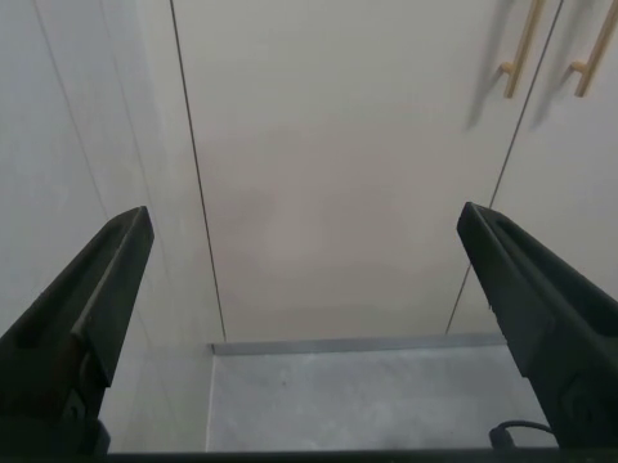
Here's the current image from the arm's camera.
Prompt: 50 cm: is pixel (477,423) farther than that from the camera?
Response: yes

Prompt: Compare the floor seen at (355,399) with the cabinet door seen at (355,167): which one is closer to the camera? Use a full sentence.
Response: Between the floor seen at (355,399) and the cabinet door seen at (355,167), the one more in the foreground is the cabinet door.

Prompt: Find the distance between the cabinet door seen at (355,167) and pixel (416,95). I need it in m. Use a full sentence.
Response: Measured in 3D, the distance from the cabinet door seen at (355,167) to pixel (416,95) is 0.107 m.

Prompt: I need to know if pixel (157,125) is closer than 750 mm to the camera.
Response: yes

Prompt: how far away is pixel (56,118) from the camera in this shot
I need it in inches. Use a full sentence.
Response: The estimated depth of pixel (56,118) from the camera is 9.2 in.

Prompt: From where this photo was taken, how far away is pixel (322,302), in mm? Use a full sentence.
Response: From where the picture was taken, pixel (322,302) is about 690 mm away.

